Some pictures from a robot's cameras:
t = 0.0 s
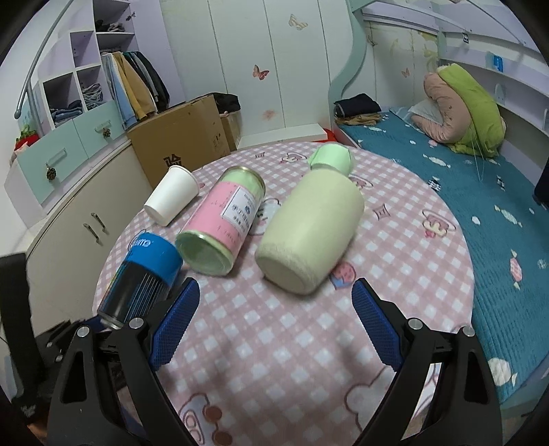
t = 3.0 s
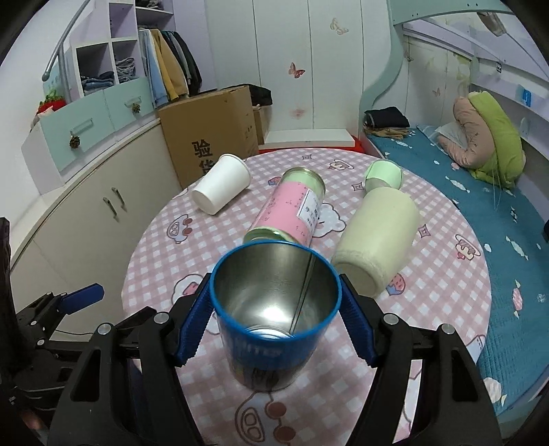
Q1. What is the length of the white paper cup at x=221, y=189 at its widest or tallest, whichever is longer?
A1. roughly 104 mm

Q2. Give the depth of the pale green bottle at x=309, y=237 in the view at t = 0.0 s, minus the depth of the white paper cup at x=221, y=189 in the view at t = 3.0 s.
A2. -155 mm

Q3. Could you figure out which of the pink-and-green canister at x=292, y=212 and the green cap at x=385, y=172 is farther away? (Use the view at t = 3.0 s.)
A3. the green cap

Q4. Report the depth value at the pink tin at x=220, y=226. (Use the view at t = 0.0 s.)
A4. roughly 201 mm

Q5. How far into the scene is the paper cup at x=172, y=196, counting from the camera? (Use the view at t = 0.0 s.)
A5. roughly 307 mm

